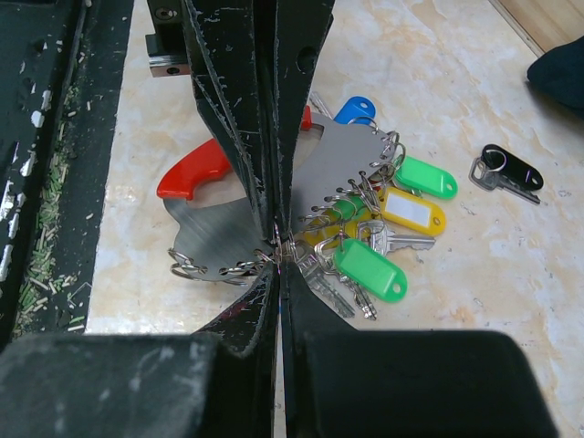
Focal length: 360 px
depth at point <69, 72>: 250 mm
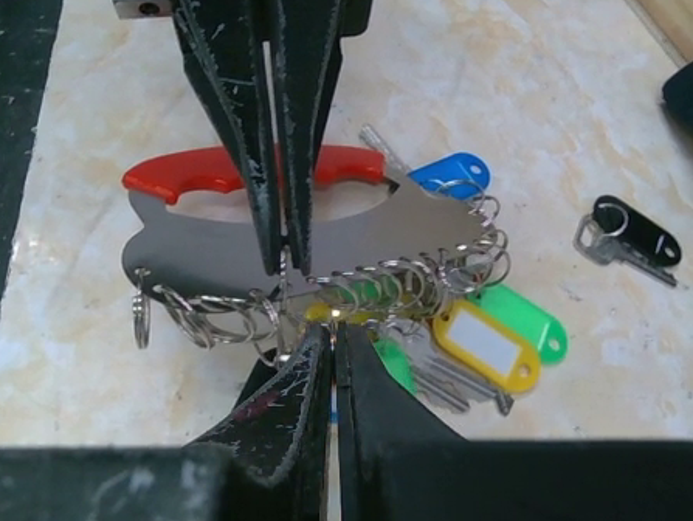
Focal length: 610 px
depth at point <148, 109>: 266 mm
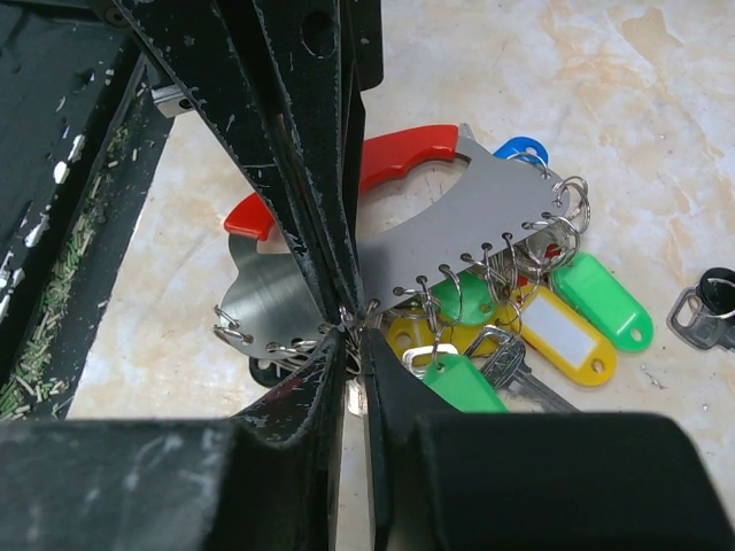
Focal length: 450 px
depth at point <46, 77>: 237 mm
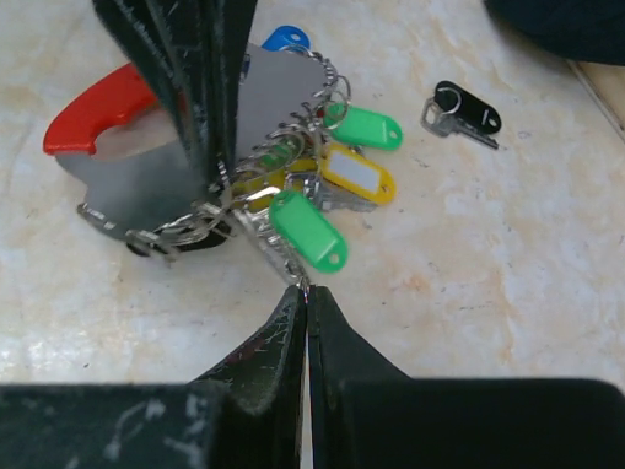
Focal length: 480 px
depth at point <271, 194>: 227 mm
